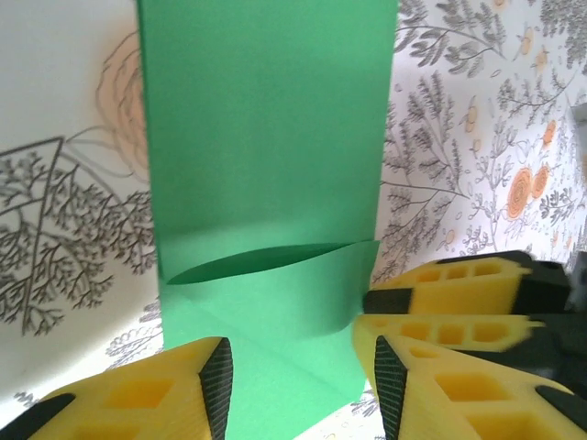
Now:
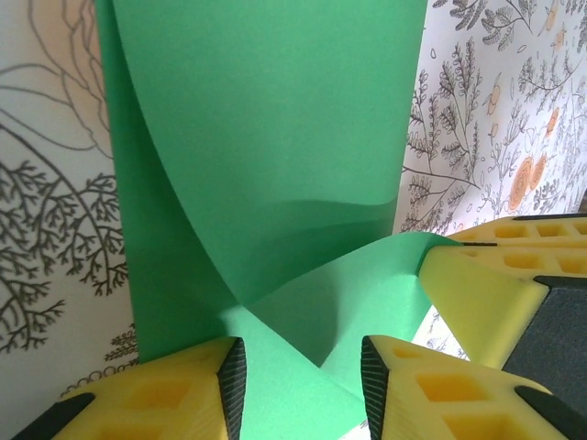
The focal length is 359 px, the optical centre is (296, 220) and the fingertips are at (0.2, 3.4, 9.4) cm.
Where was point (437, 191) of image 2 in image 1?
[419, 200]
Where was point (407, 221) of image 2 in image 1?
[390, 227]
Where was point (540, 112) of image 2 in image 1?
[531, 125]
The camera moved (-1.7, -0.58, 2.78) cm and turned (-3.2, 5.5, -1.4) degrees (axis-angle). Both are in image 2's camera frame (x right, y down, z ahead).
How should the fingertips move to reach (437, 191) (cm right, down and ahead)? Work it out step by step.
Same point in image 1: (419, 200)
Lens distortion: small
With the camera's turn undone = (419, 200) rotated by (3.2, -5.5, 1.4) degrees = (383, 183)
Shift in x = 383 − 437 = -54 px
Pixels from centre = 383 − 296 = 87 px
Depth = (focal length × move right − pixels from centre × move ahead) / shift = (359 × (-1.7) − 87 × 2.78) / (-54) = (-610.3 − 241.86) / (-54) = -852.16 / (-54) = 15.8 cm
Right of the camera = (x − centre x) × depth / focal length = (437 − 296) × 15.8 / 359 = 6.2 cm
Down from the camera = (y − centre y) × depth / focal length = (191 − 220) × 15.8 / 359 = -1.3 cm
Offset = (right, down, depth) − fingertips = (6.2, -1.3, 15.8) − (0.2, 3.4, 9.4) = (6.0, -4.7, 6.4) cm
Between the fingers? no
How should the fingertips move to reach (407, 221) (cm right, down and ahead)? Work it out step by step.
Same point in image 1: (390, 227)
Lens distortion: small
With the camera's turn undone = (390, 227) rotated by (3.2, -5.5, 1.4) degrees = (354, 209)
Shift in x = 354 − 407 = -53 px
Pixels from centre = 354 − 296 = 58 px
Depth = (focal length × move right − pixels from centre × move ahead) / shift = (359 × (-1.7) − 58 × 2.78) / (-53) = (-610.3 − 161.24) / (-53) = -771.54 / (-53) = 14.6 cm
Right of the camera = (x − centre x) × depth / focal length = (407 − 296) × 14.6 / 359 = 4.5 cm
Down from the camera = (y − centre y) × depth / focal length = (221 − 220) × 14.6 / 359 = 0.0 cm
Offset = (right, down, depth) − fingertips = (4.5, 0.0, 14.6) − (0.2, 3.4, 9.4) = (4.3, -3.4, 5.2) cm
Between the fingers? no
